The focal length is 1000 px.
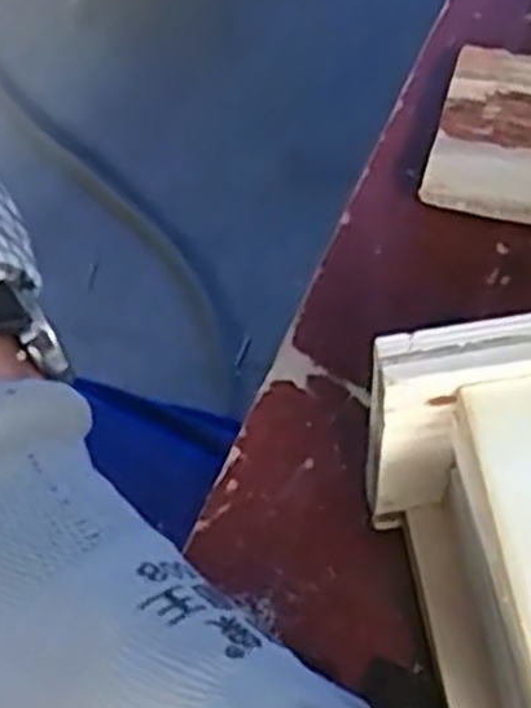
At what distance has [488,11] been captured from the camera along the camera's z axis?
43.3cm

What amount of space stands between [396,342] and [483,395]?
26 millimetres

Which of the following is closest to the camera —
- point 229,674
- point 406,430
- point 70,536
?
point 229,674

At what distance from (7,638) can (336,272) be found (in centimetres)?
19.7

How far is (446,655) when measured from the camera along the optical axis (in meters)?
0.289

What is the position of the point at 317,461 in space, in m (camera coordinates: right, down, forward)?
(0.018, 0.037, 0.338)

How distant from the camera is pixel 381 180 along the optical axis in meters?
0.396

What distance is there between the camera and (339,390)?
352 mm

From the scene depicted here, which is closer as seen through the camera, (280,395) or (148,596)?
(148,596)

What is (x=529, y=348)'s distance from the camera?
0.823ft

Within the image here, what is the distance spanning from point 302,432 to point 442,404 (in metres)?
0.094

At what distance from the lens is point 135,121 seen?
1.299m

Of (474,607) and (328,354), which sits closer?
(474,607)

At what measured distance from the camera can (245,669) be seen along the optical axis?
0.217m

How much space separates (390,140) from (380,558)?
0.175m

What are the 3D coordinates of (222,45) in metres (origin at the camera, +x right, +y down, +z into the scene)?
(-0.052, -0.381, 1.280)

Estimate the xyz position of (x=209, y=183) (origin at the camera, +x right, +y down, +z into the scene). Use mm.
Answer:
(-67, -205, 1237)

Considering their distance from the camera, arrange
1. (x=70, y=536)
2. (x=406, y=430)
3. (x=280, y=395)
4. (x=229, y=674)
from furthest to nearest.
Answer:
(x=280, y=395) → (x=406, y=430) → (x=70, y=536) → (x=229, y=674)

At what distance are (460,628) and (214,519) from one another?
0.292ft

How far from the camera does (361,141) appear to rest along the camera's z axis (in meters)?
1.750

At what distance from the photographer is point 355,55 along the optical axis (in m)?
1.659
